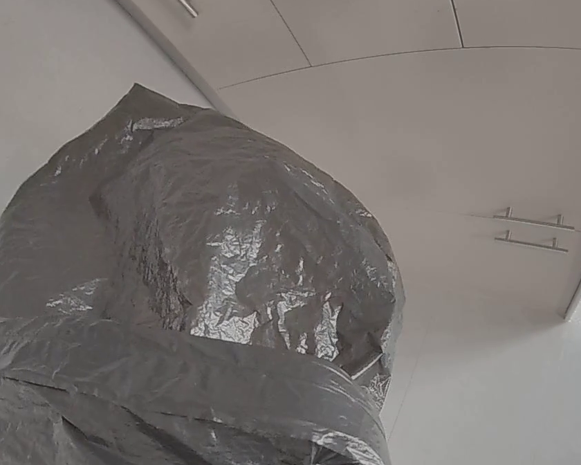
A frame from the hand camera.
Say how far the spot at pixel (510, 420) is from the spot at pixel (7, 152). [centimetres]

120.4 centimetres

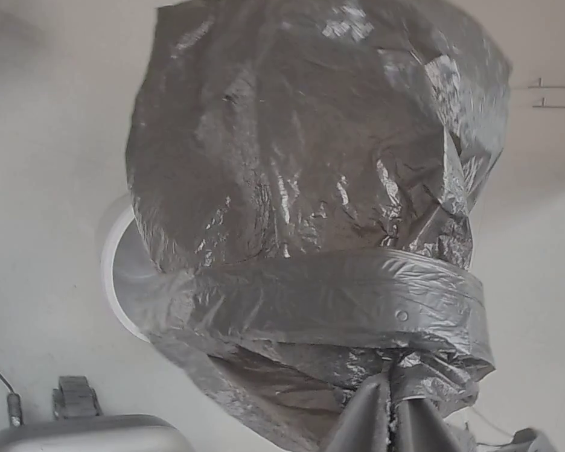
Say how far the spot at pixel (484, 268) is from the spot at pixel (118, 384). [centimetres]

103.1 centimetres

